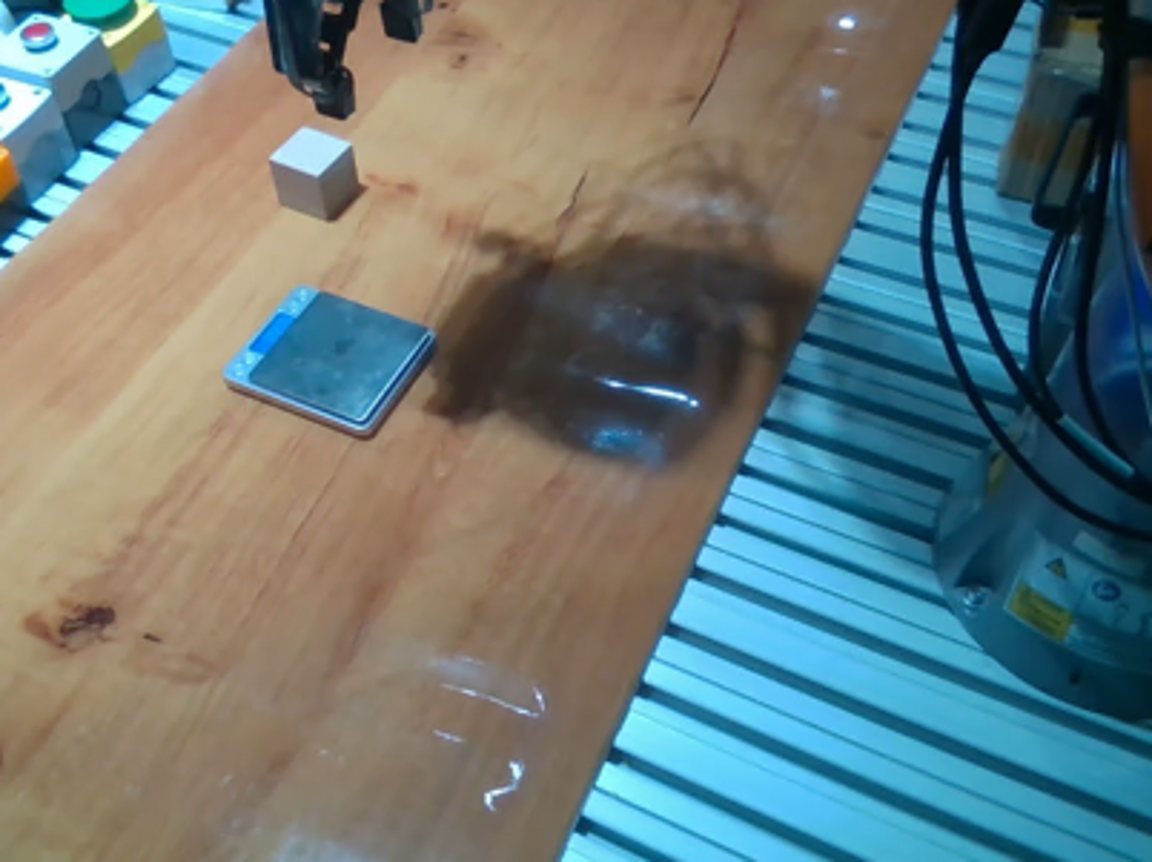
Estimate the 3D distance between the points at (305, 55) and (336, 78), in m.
0.04
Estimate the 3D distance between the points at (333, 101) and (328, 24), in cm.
5.0
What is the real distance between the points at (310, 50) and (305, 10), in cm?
2.6
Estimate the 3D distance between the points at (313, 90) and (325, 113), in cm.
1.7
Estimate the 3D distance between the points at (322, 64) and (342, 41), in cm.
2.2
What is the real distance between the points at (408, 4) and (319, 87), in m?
0.10
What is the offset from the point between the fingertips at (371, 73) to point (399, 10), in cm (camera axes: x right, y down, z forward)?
1.7, -4.3, 1.0
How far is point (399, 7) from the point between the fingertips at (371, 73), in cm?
4.8
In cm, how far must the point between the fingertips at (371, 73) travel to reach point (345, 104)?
4.9
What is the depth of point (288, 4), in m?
0.74
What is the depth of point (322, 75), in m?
0.78
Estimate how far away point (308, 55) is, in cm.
75.4
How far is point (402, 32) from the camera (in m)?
0.87
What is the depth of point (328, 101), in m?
0.80
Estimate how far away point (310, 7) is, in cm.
73.9
